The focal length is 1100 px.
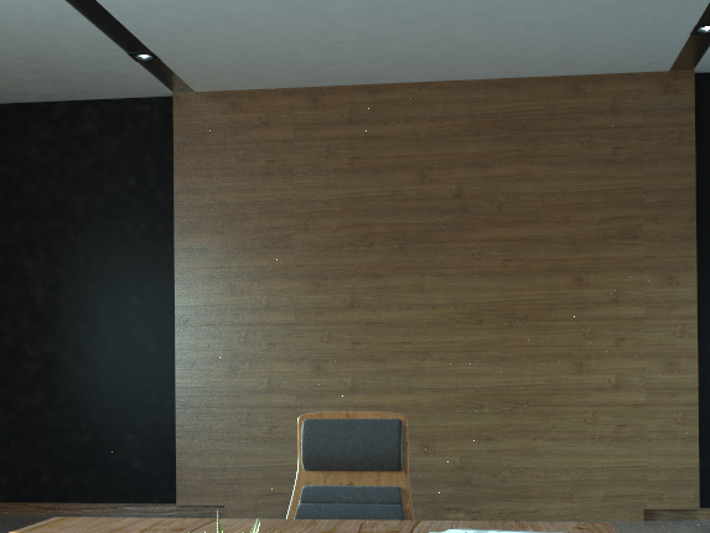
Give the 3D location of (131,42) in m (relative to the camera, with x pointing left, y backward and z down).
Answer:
(1.66, -8.32, -1.65)

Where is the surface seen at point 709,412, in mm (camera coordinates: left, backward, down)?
(-2936, -9054, 1207)

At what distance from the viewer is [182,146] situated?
9727 mm

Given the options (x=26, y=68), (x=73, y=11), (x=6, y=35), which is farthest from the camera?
(x=26, y=68)

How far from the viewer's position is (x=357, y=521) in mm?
3397

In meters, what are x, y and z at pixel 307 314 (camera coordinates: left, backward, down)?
(0.41, -9.45, 0.41)

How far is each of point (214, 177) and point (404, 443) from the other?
6.14 m

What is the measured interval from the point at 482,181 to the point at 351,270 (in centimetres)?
134

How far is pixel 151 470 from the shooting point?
9.60 metres

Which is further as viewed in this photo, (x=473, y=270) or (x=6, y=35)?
(x=473, y=270)

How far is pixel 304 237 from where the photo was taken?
31.2 feet

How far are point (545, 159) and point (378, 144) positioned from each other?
1417 mm

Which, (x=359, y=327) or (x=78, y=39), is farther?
(x=359, y=327)

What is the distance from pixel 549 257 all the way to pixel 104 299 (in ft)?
12.9

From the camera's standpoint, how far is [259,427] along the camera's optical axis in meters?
9.42

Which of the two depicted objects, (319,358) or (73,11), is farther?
(319,358)

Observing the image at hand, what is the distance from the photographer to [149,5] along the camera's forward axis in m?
7.49

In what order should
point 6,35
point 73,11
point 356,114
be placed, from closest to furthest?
point 73,11 → point 6,35 → point 356,114

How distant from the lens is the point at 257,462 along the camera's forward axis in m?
9.39

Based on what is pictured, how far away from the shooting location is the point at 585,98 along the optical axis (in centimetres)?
932

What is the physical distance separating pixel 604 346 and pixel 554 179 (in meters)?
1.46

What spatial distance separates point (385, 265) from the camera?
9.40m

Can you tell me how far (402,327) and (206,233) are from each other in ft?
6.24
